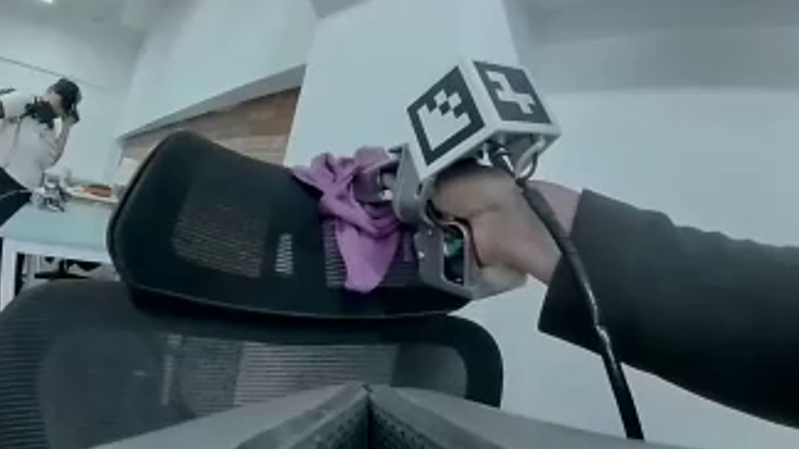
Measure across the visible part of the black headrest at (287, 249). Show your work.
Physical size ≈ 13.8 cm
Edges: (280, 318), (295, 180)
Apparent size = √((295 − 280)² + (318 − 180)²) = 139 px
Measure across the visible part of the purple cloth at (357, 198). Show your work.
Physical size ≈ 12.6 cm
Edges: (337, 156), (390, 267)
Apparent size = √((390 − 337)² + (267 − 156)²) = 123 px
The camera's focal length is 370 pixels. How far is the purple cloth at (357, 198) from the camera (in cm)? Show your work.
Distance = focal length × physical size ÷ apparent size = 370 × 12.6 ÷ 123 = 37.9 cm
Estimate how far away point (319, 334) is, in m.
0.374
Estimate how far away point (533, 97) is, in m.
0.259
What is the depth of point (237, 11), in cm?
147.6
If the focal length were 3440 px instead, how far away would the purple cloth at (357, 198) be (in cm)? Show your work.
Distance = focal length × physical size ÷ apparent size = 3440 × 12.6 ÷ 123 = 352.4 cm
